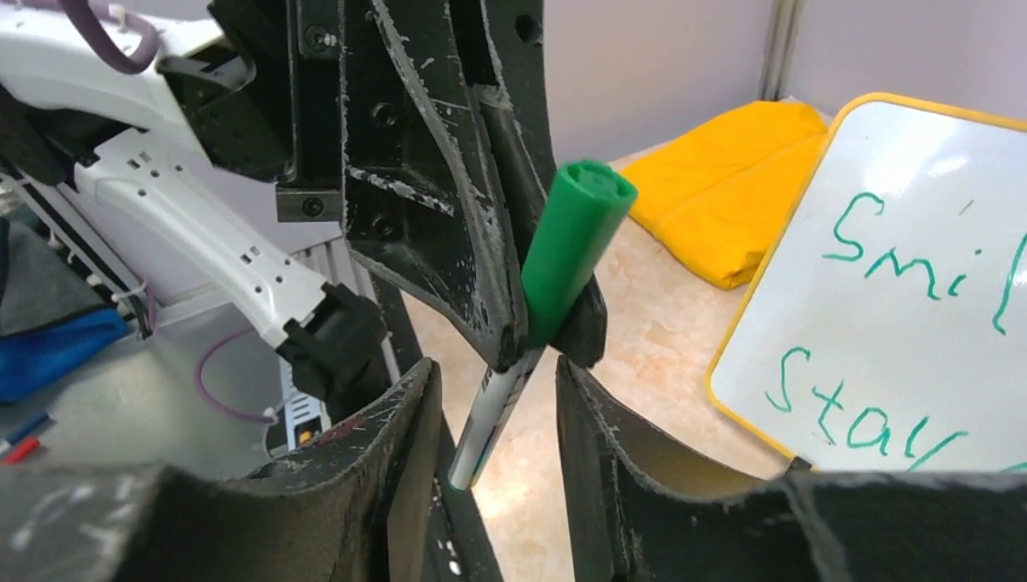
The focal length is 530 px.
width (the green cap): 0.5 inches
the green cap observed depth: 3.0 inches
